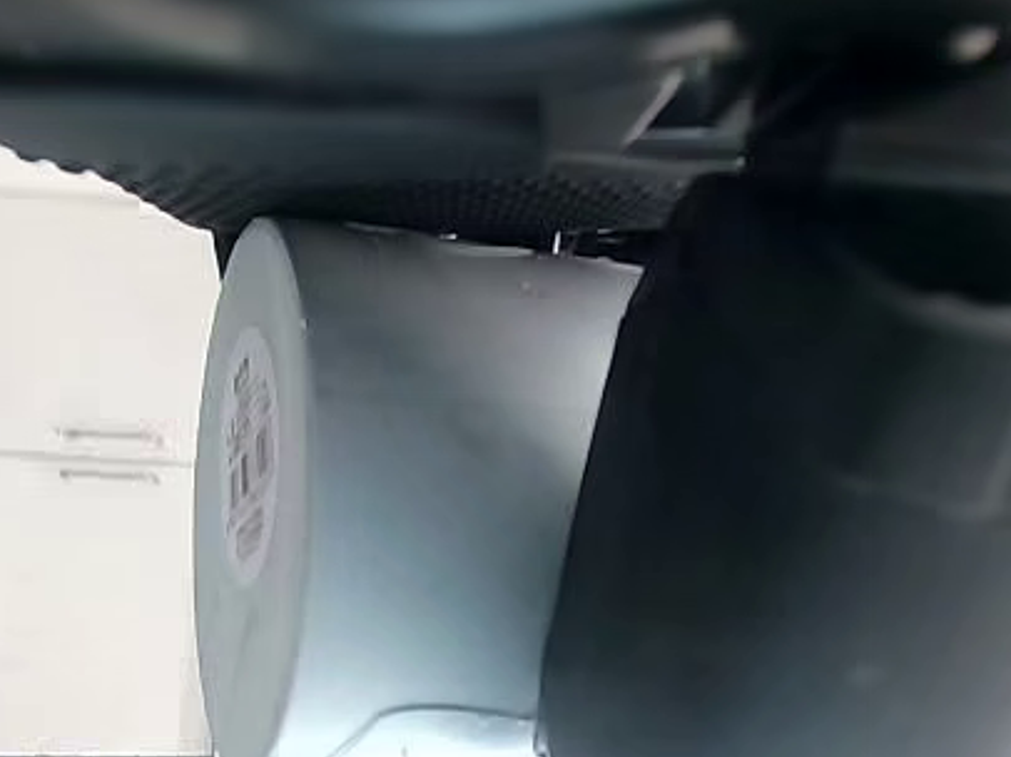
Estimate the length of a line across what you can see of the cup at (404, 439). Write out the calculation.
Actual size ≈ 5.4 cm
Edge pixels: (360, 743), (434, 238)
Apparent size = √((434 − 360)² + (743 − 238)²) = 510 px
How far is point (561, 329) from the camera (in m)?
0.078
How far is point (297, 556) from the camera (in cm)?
7.0
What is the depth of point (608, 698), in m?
0.061
